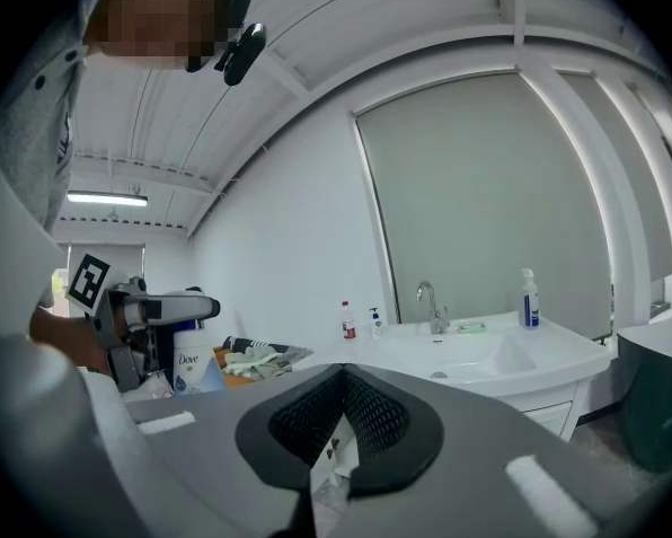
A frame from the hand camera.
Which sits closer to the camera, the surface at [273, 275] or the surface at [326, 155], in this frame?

the surface at [326, 155]

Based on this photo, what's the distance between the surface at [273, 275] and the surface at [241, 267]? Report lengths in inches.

23.7 inches

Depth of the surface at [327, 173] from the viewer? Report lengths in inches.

45.3 inches

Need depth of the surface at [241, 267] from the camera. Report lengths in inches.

69.7 inches

